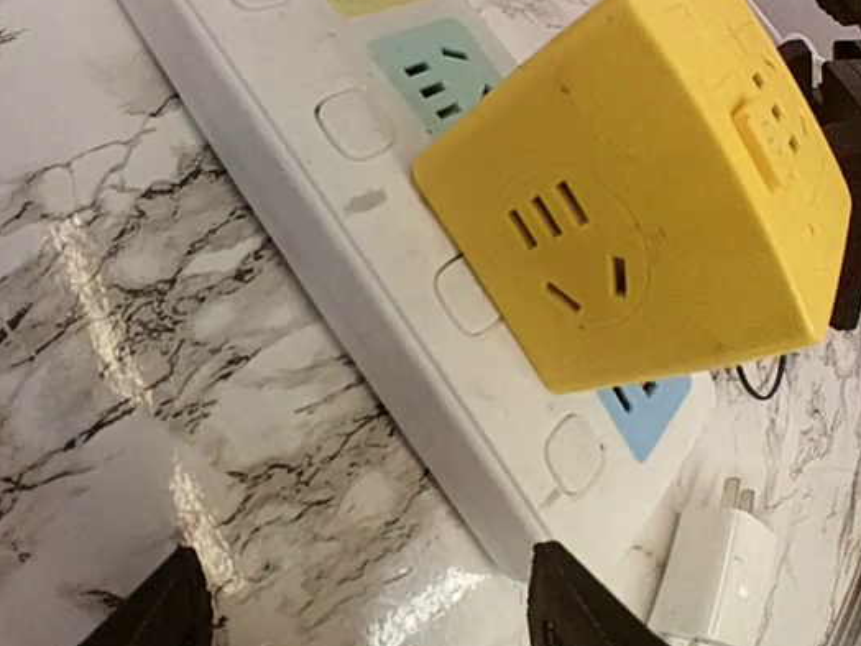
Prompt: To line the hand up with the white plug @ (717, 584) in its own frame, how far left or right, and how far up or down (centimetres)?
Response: 11 right, then 5 down

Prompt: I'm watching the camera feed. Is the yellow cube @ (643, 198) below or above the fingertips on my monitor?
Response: above

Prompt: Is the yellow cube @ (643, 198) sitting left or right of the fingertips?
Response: right

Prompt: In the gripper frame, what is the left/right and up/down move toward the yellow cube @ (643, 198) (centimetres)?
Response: 4 right, then 7 up

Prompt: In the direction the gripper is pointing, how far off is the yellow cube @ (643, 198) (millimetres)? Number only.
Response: 8

